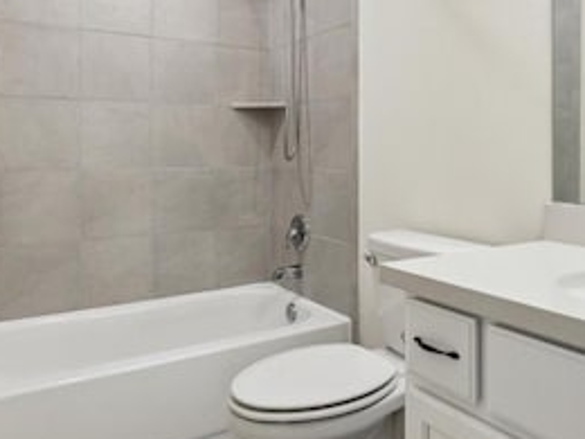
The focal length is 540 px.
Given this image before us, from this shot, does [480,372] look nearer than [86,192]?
Yes

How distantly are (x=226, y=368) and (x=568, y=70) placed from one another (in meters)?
1.49

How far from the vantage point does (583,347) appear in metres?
0.76

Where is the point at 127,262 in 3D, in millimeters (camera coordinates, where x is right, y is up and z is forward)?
(-724, -172, 2585)

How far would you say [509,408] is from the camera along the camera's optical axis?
90 cm

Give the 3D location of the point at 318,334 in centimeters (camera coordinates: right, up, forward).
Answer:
(12, -44, 223)

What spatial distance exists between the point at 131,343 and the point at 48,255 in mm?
515

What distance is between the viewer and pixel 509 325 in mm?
886

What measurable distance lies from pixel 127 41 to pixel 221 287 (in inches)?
49.3

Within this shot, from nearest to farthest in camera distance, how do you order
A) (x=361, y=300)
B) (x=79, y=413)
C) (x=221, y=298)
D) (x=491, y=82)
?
(x=491, y=82), (x=79, y=413), (x=361, y=300), (x=221, y=298)

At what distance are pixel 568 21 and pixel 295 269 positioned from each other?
1.66 meters

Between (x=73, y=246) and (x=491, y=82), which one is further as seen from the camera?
(x=73, y=246)

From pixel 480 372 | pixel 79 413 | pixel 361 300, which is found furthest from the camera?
pixel 361 300

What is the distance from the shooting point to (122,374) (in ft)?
6.11

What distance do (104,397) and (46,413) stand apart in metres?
0.16

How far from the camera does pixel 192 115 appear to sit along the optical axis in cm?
264

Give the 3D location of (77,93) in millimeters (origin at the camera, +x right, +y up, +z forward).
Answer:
(-905, 559, 2390)

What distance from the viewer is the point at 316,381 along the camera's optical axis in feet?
5.03

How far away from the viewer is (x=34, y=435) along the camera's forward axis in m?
1.77

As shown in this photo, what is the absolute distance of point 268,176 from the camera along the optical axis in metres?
2.85

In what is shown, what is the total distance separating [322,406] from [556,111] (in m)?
0.98

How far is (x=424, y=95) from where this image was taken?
180 cm
